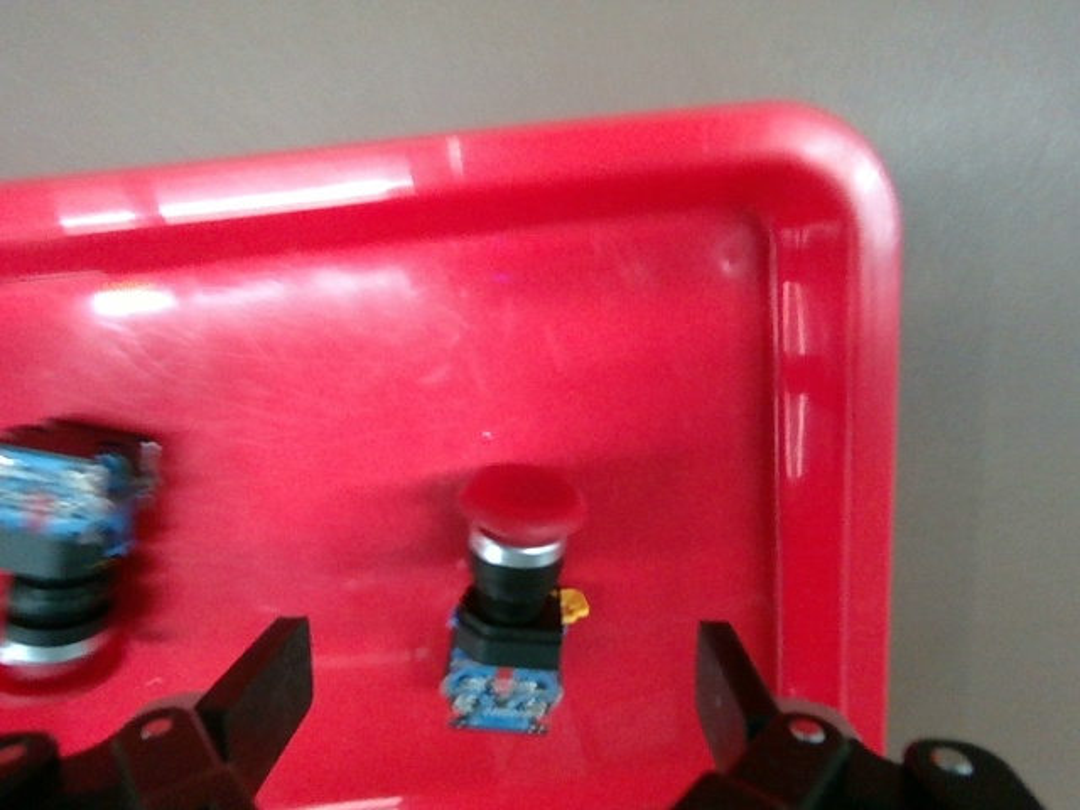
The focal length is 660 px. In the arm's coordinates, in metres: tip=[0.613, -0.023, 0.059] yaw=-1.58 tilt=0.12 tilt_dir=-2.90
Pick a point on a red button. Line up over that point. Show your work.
Red button: at (512, 593)
Going straight down, the gripper lands at: (507, 603)
Error right in the image ≈ 0.001 m
Error up in the image ≈ 0.004 m
Image right, in the arm's axes = (cos(yaw), sin(yaw)) = (cos(-1.58), sin(-1.58)) = (-0.009, -1.000)
Image up, in the arm's axes = (-sin(yaw), cos(yaw)) = (1.000, -0.009)
Move = error right · image right + error up · image up = 0.001 · (-0.009, -1.000) + 0.004 · (1.000, -0.009) = (0.004, -0.001) m
New position = tip + move = (0.613, -0.023) + (0.004, -0.001) = (0.617, -0.024) m
Distance to move = √(0.004² + (-0.001)²) = 0.004 m
Lined up before the move (within 0.02 m)? 0.004 < 0.02, so yes
